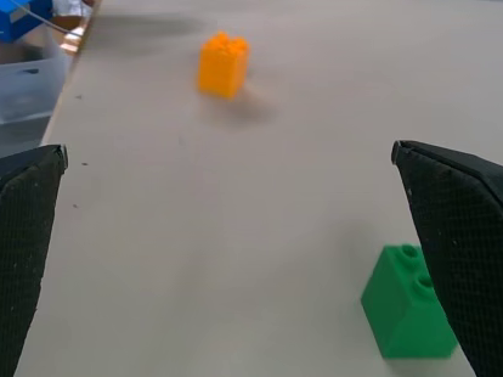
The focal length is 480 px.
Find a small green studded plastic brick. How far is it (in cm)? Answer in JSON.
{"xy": [405, 313], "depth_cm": 18.5}
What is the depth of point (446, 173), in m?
0.083
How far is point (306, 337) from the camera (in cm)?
20.2
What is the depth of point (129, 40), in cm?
44.9
